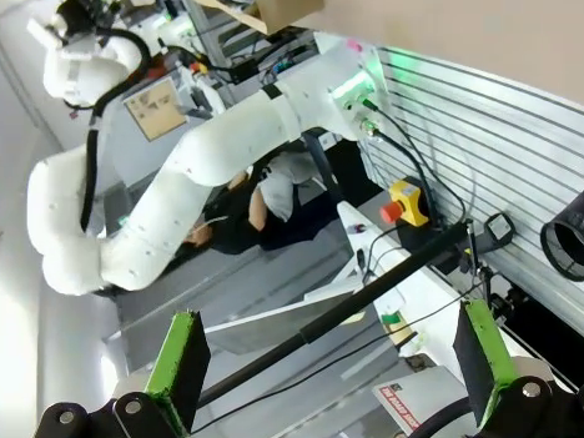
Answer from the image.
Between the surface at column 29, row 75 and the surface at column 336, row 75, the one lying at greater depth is the surface at column 29, row 75.
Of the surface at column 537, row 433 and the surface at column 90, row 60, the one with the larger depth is the surface at column 90, row 60.
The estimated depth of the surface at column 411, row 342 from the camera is one hundred eighteen centimetres.
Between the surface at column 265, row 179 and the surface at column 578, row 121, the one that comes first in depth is the surface at column 578, row 121.
